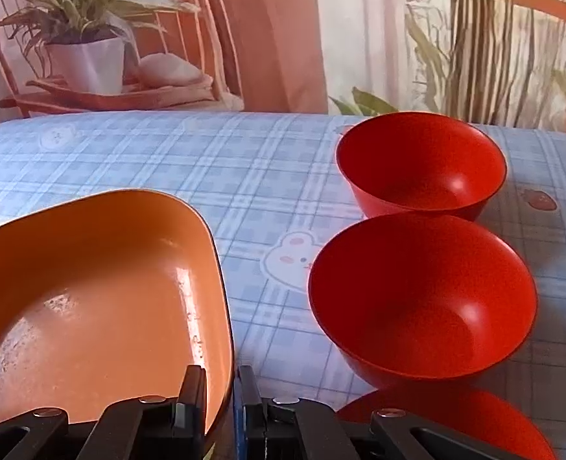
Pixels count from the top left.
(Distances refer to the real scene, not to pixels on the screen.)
<question>Estimate the distance that separates point <45, 200> and point <554, 403>.</question>
<answer>Roughly 44.6 centimetres</answer>
<question>Camera-to-point <341, 383> range?</question>
<answer>Roughly 26.1 centimetres</answer>
<question>Can you see whether point <92, 225> or point <45, 200> is farther from the camera?</question>
<answer>Point <45, 200></answer>
<question>Does point <35, 320> or point <514, 370> sit farther from the camera?</question>
<answer>Point <514, 370></answer>
<question>How far does point <341, 383> sit from point <92, 225>?</question>
<answer>Roughly 15.8 centimetres</answer>
<question>What depth does the camera see point <554, 403> at?</question>
<answer>Roughly 23.1 centimetres</answer>
<question>How far is point <45, 61> from where the picture was taken?</question>
<answer>Roughly 65.4 centimetres</answer>
<question>Estimate the distance that separates point <35, 320> and point <45, 61>.</question>
<answer>Roughly 60.9 centimetres</answer>
